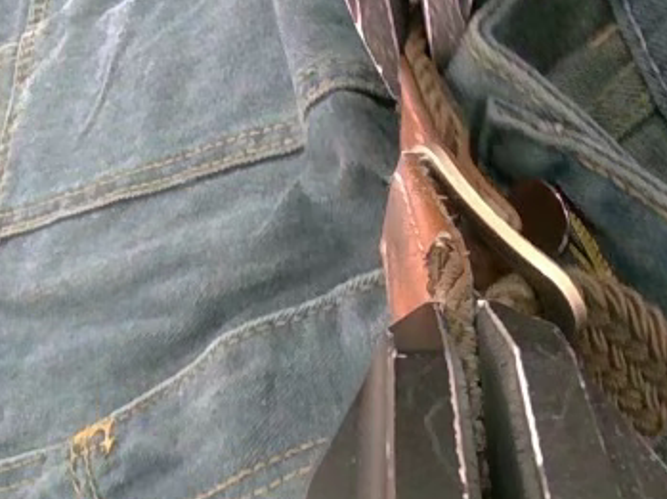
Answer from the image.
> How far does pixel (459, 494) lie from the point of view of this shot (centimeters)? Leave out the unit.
6.1
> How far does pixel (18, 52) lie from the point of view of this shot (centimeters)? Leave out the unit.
32.3
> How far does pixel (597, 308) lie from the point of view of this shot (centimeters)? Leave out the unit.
10.2
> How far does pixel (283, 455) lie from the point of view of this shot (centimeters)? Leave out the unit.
16.7
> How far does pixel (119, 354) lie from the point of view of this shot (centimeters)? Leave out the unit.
21.7
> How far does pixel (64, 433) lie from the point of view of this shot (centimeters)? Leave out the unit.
21.7
